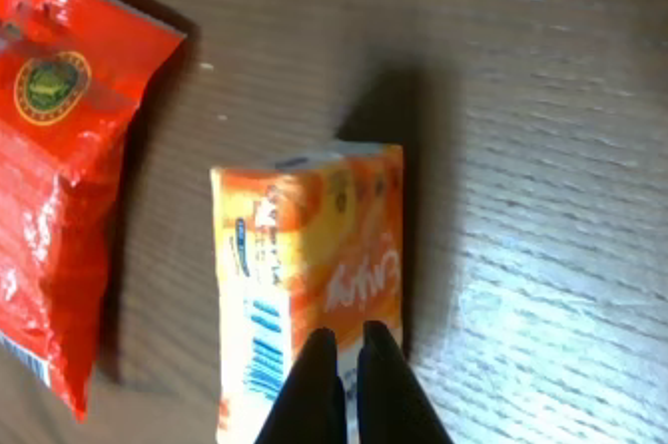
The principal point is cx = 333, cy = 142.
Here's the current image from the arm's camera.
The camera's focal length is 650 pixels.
1. What are the components, in metres, of the vector that starts at the fingertips and ends at the orange snack packet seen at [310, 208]? Use camera axes x forward, y right, z down.
(0.048, -0.005, -0.020)
